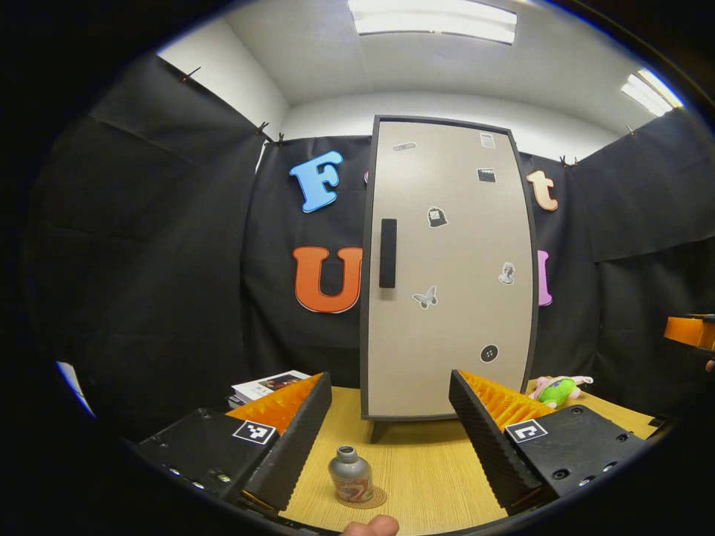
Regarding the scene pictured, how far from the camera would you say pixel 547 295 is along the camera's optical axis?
78.3cm

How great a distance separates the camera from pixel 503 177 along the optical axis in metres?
0.444

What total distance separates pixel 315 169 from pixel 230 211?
461mm

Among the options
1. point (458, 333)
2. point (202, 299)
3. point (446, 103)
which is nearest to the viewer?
point (458, 333)

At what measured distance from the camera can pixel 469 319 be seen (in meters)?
0.426

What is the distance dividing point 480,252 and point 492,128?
411 millimetres

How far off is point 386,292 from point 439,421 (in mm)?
503

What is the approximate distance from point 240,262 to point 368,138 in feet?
3.103

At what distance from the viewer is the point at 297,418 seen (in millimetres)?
89

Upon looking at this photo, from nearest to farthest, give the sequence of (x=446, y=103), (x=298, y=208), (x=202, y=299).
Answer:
(x=202, y=299)
(x=298, y=208)
(x=446, y=103)

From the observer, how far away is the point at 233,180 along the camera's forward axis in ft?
2.996

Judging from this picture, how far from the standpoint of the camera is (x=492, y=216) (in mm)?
440

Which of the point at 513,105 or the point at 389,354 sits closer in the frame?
the point at 389,354

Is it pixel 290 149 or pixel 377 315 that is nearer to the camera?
pixel 377 315

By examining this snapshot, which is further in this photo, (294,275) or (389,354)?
(294,275)

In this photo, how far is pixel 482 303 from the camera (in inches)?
16.76

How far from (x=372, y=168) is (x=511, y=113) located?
71.81 inches

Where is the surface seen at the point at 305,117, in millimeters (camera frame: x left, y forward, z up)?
(510, 1645, 1452)

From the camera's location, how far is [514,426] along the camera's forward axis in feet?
0.195

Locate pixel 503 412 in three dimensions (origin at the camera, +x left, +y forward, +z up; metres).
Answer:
(-0.065, 0.077, -0.079)

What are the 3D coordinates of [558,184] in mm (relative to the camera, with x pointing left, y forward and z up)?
(-964, 792, 484)

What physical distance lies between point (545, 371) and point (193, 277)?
1.541 meters

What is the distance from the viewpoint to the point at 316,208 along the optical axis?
3.333 ft
